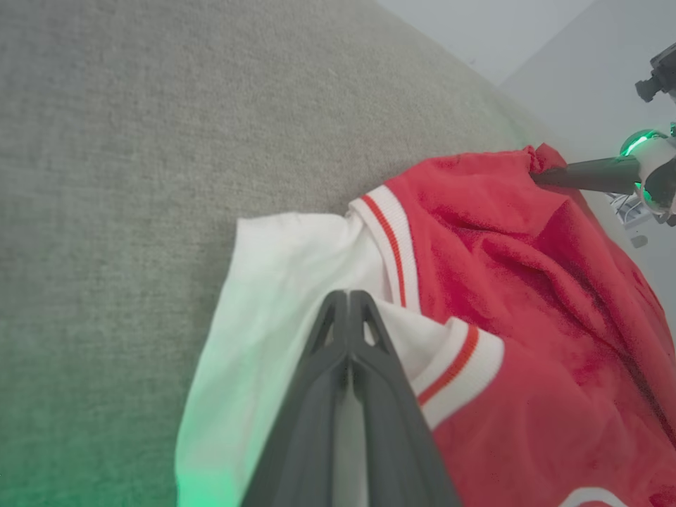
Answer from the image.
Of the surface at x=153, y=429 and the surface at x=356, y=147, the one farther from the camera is the surface at x=356, y=147.
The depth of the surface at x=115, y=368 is 81 mm.
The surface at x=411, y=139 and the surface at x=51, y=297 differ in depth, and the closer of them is the surface at x=51, y=297.
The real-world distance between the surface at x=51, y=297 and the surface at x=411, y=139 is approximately 163 mm.
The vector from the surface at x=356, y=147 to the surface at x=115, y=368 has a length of 118 mm.
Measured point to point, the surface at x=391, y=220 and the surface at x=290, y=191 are 37 mm apart.
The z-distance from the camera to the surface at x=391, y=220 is 125 mm.
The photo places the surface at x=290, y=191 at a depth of 123 mm.
